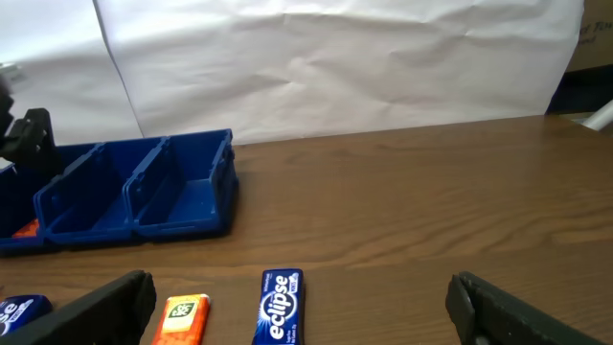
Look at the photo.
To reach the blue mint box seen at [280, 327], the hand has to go left.
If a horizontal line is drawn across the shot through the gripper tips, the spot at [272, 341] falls below it.
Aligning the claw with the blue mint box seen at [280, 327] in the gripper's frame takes 2.1cm to the left and 14.8cm down.
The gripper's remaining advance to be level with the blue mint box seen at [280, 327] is 8.6cm.
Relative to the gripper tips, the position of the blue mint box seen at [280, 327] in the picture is lower.
